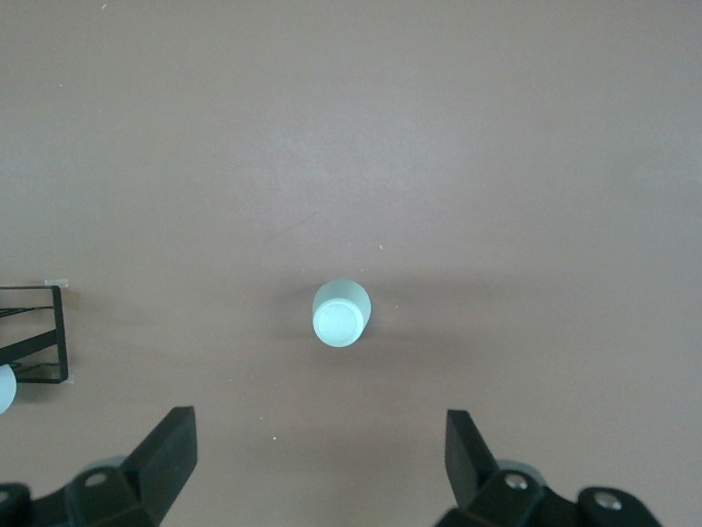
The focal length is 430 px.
**How far away from the viewer does the light blue cup @ (x=342, y=301) sit, in cm? Format: JSON**
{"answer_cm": 47.0}

